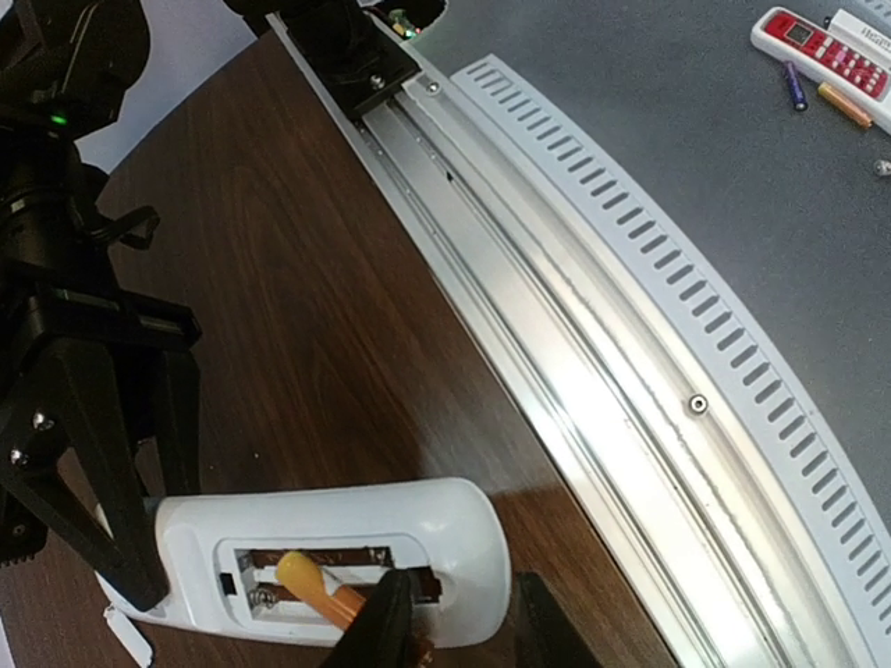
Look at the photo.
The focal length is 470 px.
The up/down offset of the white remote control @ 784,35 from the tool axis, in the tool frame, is 20 centimeters up.
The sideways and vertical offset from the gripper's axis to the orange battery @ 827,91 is 25 centimeters right and 16 centimeters up.
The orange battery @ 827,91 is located 36 centimeters from the end effector's fingertips.
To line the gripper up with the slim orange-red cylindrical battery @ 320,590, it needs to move 3 centimeters left.
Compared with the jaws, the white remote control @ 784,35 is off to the right.
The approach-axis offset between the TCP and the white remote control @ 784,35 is 24 centimeters.
